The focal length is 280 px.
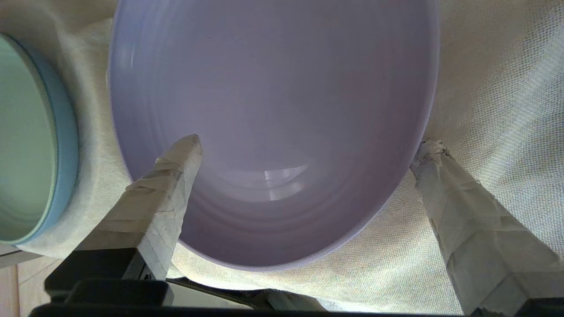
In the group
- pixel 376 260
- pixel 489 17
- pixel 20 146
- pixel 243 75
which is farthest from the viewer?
pixel 20 146

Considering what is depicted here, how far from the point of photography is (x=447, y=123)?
0.113 m

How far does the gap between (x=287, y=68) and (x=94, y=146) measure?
0.584ft

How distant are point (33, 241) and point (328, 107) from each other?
295 millimetres

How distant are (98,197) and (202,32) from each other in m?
0.165

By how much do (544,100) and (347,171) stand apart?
3.05 inches

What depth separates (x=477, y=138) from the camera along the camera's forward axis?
0.351ft

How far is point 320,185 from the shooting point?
0.150 m

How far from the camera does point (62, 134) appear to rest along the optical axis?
0.222 metres

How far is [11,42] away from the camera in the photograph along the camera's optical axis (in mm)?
224

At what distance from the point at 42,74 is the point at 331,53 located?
22.9 cm

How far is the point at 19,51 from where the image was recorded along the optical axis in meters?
0.221

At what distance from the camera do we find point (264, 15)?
152 millimetres

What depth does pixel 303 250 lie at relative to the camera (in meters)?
0.139

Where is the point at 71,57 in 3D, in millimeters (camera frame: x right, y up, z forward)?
(-174, 84, 229)

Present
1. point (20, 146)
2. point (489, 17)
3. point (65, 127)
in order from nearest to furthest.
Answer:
1. point (489, 17)
2. point (65, 127)
3. point (20, 146)

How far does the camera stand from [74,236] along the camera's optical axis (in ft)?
0.805

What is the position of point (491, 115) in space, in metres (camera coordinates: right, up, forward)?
(0.077, 0.017, 0.104)

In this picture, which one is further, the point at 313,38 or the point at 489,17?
the point at 313,38

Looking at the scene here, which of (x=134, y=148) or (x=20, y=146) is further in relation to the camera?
(x=20, y=146)

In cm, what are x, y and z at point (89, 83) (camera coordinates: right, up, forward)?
(-15.9, 6.2, 22.8)

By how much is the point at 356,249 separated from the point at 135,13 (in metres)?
0.180

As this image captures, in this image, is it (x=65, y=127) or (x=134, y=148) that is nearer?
(x=134, y=148)
